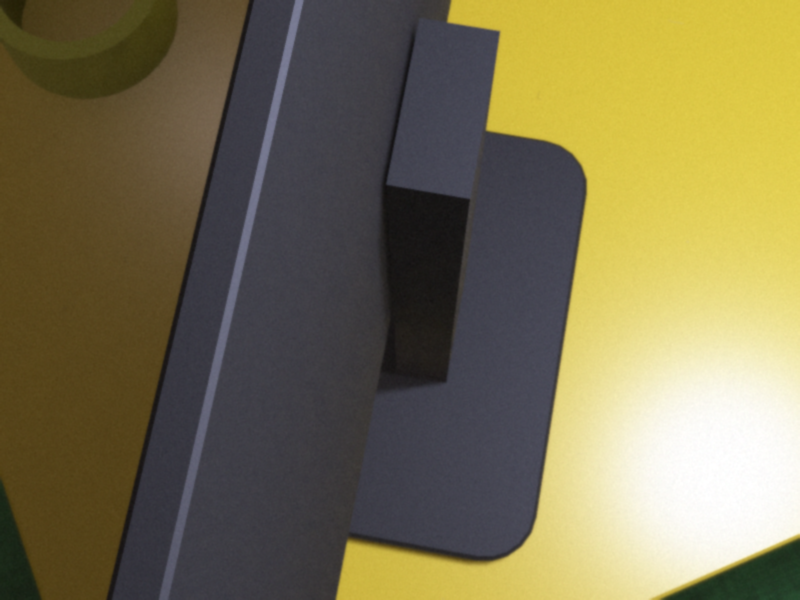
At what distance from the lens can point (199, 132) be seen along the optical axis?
68.3 centimetres

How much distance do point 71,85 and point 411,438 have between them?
0.845 ft

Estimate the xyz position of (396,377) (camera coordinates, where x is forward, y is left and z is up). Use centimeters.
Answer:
(63.6, 0.2, -3.9)

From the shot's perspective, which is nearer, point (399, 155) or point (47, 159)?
point (399, 155)

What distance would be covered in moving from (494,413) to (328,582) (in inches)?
8.03

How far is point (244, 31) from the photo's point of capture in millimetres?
188

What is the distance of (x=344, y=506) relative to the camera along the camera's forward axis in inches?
18.01

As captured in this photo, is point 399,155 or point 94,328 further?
point 94,328

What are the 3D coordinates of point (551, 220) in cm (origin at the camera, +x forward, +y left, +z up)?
(65.7, -7.8, 4.1)

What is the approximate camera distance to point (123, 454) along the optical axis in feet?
2.091

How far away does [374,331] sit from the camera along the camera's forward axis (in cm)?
45.4

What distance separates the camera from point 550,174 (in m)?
0.664

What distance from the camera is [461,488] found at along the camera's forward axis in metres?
0.622

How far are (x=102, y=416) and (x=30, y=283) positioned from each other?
0.081 m

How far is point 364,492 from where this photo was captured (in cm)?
62.1

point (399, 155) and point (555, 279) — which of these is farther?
point (555, 279)

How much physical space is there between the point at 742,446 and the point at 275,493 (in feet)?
1.399
